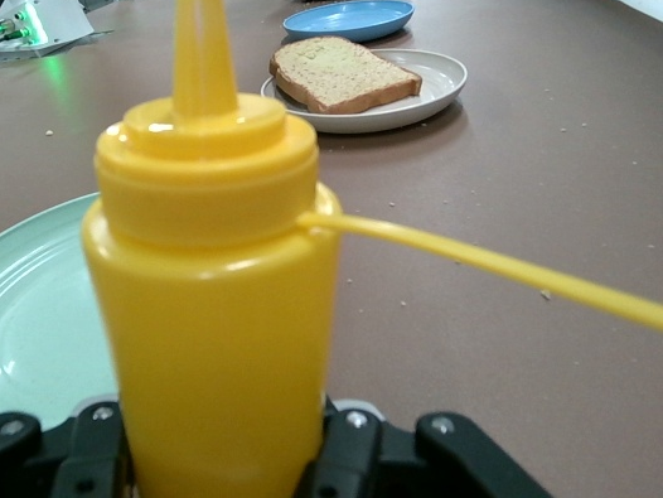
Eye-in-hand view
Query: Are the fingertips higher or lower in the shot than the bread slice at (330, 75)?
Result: lower
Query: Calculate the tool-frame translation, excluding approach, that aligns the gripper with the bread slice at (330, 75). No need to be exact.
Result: 8 centimetres right, 14 centimetres up
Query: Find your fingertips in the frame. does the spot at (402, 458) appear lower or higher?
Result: lower
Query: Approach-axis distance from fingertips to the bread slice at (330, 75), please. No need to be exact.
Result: 34 centimetres
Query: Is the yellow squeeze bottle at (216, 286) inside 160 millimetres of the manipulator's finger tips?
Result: yes
